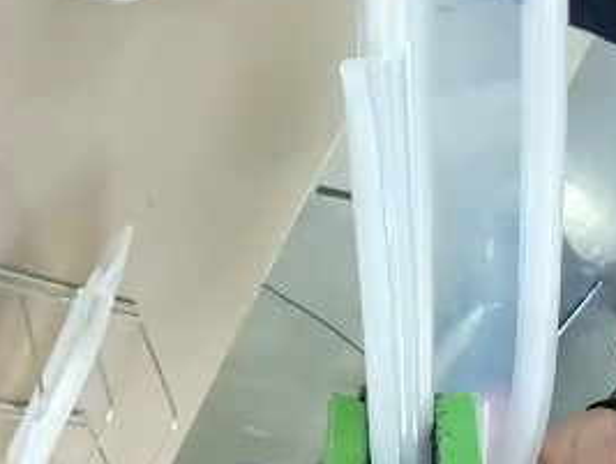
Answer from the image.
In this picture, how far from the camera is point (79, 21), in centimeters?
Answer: 40.3 cm
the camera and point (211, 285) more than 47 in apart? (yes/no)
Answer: no
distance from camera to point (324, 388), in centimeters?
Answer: 189.5 cm
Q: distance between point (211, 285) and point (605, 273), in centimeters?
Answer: 191.9 cm
